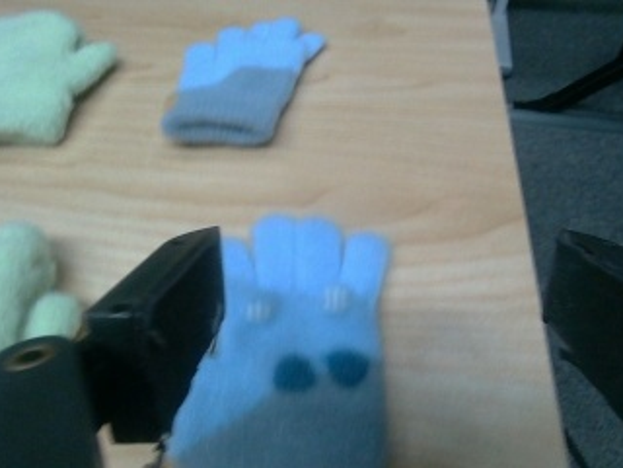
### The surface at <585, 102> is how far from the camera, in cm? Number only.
116.3

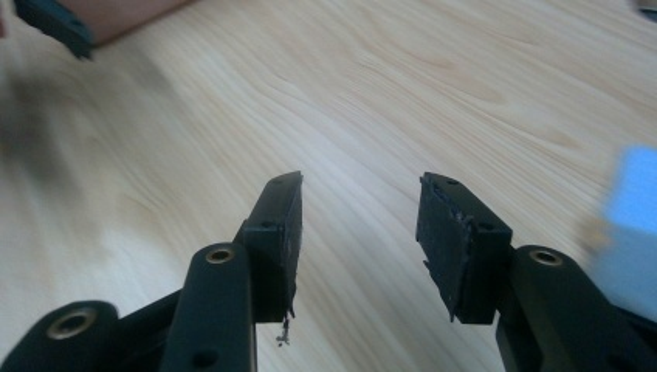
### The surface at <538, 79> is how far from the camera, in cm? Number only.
22.4

